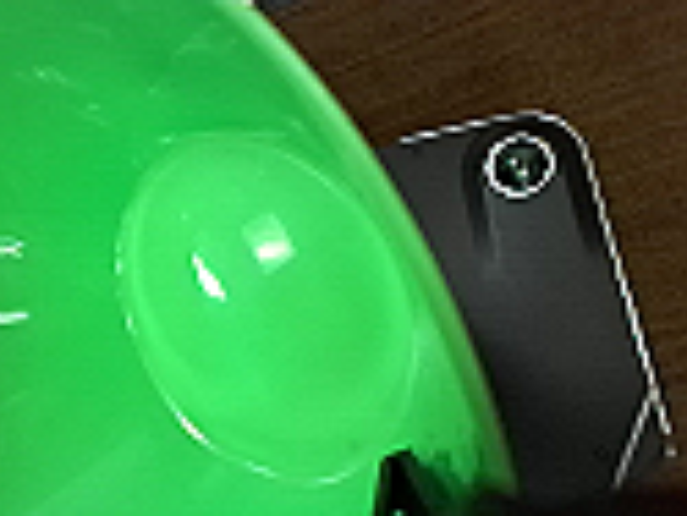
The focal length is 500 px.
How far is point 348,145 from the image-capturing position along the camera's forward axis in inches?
3.55

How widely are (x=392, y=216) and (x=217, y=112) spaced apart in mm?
76

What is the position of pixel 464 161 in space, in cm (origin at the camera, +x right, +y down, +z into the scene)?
(10.9, -8.7, 44.8)

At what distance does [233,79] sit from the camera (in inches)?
4.82

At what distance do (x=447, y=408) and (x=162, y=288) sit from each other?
10.7 centimetres

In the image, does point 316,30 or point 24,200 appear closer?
point 24,200

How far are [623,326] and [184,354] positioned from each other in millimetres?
339

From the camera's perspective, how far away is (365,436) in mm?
158

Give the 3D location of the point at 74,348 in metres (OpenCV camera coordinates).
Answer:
(-0.094, 0.032, 0.175)

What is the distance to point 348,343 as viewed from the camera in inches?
6.21

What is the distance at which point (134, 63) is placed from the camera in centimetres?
13.1

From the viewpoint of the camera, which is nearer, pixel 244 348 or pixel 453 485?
pixel 453 485

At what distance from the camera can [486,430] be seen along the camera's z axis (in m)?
0.098

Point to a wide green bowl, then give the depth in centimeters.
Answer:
[162,277], 17.4 centimeters

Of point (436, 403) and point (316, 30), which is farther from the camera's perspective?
point (316, 30)

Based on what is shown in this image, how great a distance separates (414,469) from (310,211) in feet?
0.259

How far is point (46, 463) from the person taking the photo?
0.168 meters

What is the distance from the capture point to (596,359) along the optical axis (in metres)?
0.380
